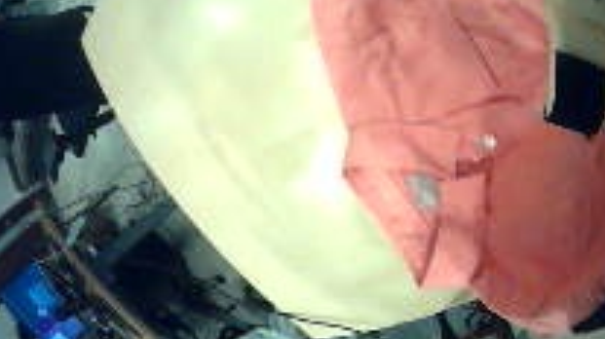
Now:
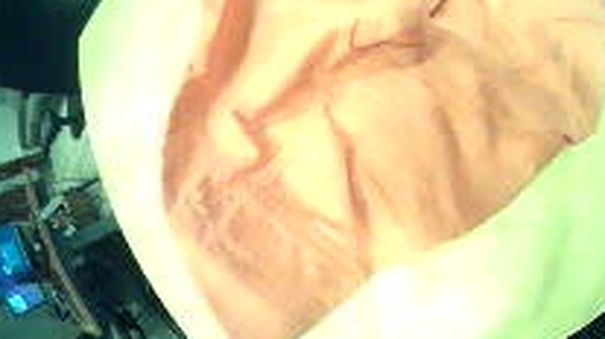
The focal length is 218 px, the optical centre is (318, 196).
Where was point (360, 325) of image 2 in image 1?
hidden
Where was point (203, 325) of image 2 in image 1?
[297, 284]
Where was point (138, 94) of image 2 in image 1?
[201, 63]
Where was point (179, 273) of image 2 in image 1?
[273, 236]
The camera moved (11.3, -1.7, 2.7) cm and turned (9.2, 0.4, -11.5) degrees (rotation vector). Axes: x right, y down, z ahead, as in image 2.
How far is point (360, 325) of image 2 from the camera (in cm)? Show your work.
Match in image 1: hidden, so can't triangulate
Depth by eye ≈ 21.1 cm
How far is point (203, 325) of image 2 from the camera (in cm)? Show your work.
Match in image 1: (297, 284)
Lens distortion: too large to triangulate
Depth by eye ≈ 29.3 cm
